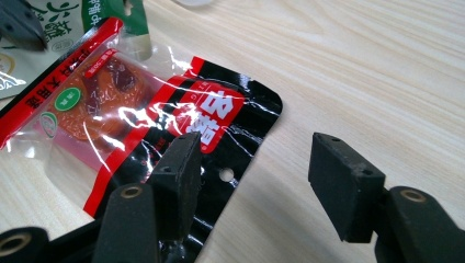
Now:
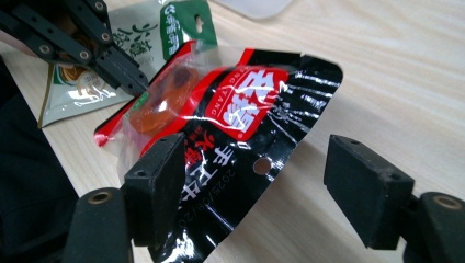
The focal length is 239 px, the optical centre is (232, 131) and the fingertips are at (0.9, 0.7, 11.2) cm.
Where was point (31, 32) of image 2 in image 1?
out of view
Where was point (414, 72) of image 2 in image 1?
[333, 67]
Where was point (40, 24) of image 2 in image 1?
out of view
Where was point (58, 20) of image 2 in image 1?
out of view
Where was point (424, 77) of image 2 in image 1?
[341, 71]
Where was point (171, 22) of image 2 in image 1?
[95, 2]
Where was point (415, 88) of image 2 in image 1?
[333, 81]
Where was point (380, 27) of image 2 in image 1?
[306, 23]
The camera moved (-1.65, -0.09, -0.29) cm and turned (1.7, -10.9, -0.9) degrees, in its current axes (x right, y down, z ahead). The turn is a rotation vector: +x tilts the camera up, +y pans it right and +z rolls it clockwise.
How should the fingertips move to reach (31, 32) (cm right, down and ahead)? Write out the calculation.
Same point in image 1: out of view, so can't triangulate
Estimated depth ~ 15.9 cm
Right of the camera ~ -13.5 cm
Down from the camera ~ -6.7 cm
Offset = (right, down, depth) - fingertips = (-13.5, -6.7, 15.9) - (0.9, 0.7, 11.2) = (-14.4, -7.4, 4.7) cm
Between the fingers? no
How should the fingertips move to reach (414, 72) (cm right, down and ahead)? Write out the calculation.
Same point in image 1: (333, 67)
Lens distortion: small
Corrected for the turn = (333, 67) rotated by (-1.7, 10.9, 0.9) degrees = (392, 70)
Disparity in x = 392 - 414 = -22 px
Pixels from centre = 392 - 232 = 160 px
Depth = (focal length * move right - pixels from centre * move ahead) / disparity = (239 * (-1.65) - 160 * (-0.29)) / (-22) = (-394.35 - (-46.4)) / (-22) = -347.95 / (-22) = 15.8 cm
Right of the camera = (x - centre x) * depth / focal length = (414 - 232) * 15.8 / 239 = 12.0 cm
Down from the camera = (y - centre y) * depth / focal length = (72 - 131) * 15.8 / 239 = -3.9 cm
Offset = (right, down, depth) - fingertips = (12.0, -3.9, 15.8) - (0.9, 0.7, 11.2) = (11.1, -4.6, 4.6) cm
Between the fingers? no
